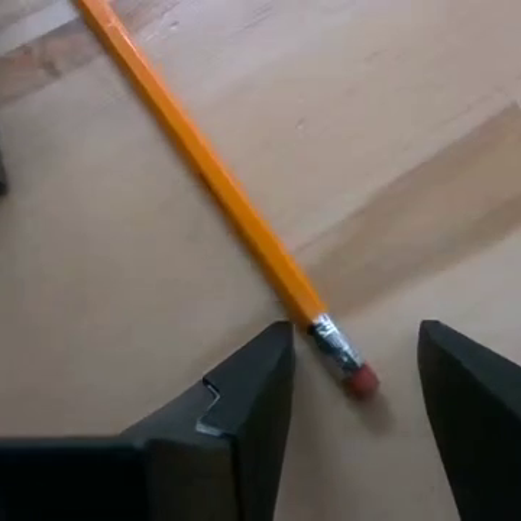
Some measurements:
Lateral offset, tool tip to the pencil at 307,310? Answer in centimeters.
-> 1.3 cm to the left
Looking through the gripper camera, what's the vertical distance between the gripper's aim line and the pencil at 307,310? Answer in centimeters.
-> 0.8 cm up
